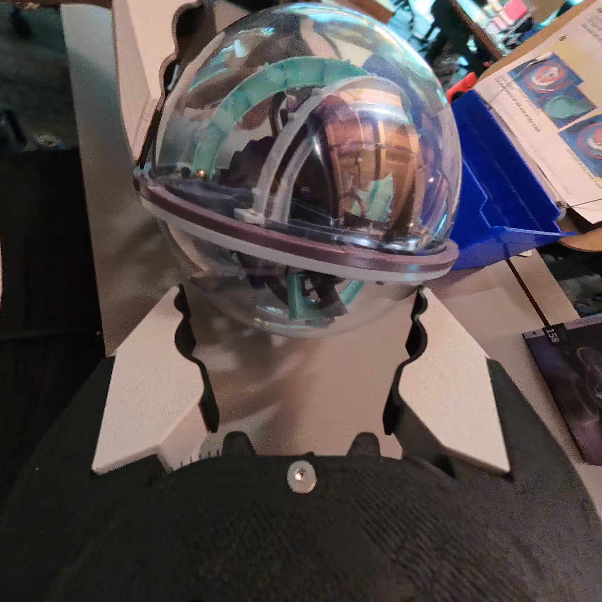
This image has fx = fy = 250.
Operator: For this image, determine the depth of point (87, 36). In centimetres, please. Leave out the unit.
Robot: 22.7
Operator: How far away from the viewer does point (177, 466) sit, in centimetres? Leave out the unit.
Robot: 6.4
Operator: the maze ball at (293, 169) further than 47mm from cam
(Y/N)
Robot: Y.
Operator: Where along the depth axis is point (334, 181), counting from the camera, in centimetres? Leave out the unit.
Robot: 8.4
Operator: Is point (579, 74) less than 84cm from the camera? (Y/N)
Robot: Y.
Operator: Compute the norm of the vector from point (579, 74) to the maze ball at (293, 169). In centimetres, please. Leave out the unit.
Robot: 54.5
